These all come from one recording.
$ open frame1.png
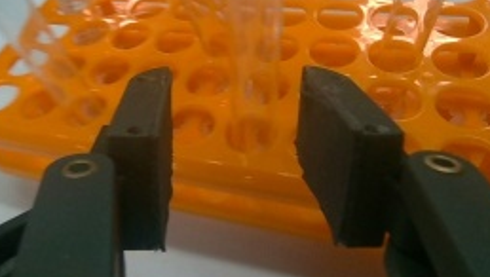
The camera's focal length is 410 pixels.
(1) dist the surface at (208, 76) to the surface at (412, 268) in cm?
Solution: 10.8
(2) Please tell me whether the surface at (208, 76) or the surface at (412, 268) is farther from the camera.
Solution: surface at (208, 76)
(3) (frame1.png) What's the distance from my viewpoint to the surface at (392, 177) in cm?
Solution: 8.1
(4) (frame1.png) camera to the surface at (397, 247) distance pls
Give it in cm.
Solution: 8.1
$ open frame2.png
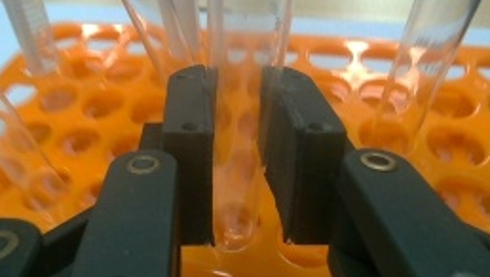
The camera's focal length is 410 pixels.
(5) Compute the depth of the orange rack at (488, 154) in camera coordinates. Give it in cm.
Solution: 14.3
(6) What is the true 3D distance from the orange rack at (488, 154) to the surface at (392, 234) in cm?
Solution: 10.2
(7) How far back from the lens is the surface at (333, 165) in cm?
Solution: 8.2
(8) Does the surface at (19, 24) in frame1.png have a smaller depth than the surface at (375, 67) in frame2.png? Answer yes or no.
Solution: yes
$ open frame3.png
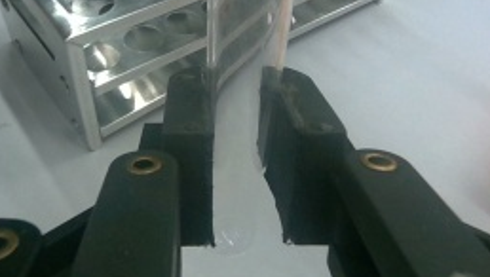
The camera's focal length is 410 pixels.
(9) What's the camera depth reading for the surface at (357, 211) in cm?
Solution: 6.9
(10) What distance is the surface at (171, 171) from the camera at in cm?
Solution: 7.2
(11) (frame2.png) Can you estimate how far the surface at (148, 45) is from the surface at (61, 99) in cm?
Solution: 6.9
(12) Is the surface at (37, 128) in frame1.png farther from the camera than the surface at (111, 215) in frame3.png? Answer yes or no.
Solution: yes
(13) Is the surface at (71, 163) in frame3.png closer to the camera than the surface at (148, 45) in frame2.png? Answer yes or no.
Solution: no
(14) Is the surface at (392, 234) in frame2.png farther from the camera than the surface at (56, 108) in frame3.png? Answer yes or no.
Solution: no
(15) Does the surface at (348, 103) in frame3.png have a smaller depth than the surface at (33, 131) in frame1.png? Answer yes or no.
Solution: no
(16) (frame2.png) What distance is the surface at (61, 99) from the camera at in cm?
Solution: 17.5
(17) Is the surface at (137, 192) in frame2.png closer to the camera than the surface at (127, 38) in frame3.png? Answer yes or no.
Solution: yes
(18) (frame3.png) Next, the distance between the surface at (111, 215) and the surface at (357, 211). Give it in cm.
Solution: 3.9
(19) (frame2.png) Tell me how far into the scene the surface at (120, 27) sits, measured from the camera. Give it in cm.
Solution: 21.0
